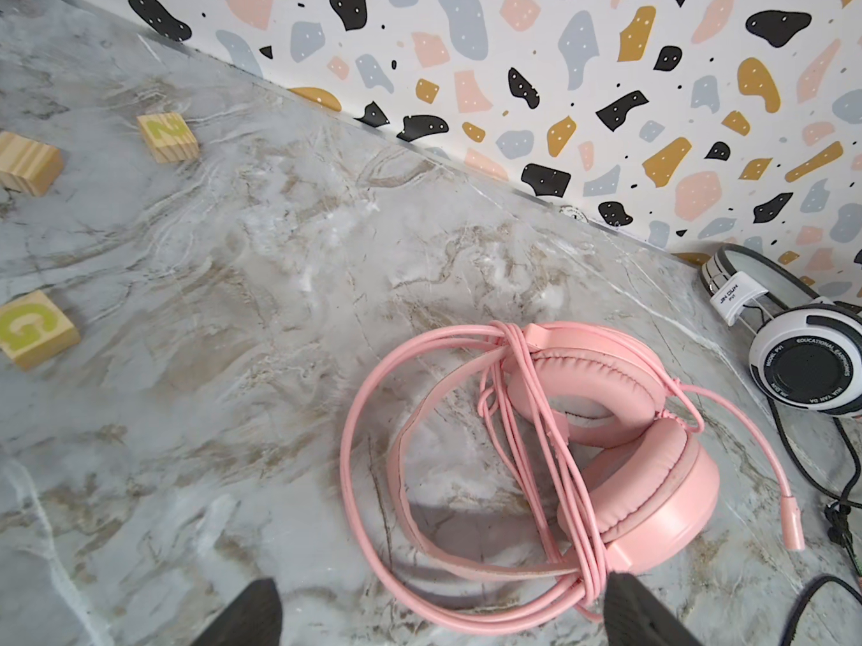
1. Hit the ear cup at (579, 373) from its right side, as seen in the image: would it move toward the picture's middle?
Yes
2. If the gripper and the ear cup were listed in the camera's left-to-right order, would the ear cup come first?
No
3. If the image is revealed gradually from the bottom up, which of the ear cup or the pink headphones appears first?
The pink headphones
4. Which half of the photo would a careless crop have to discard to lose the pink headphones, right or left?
Right
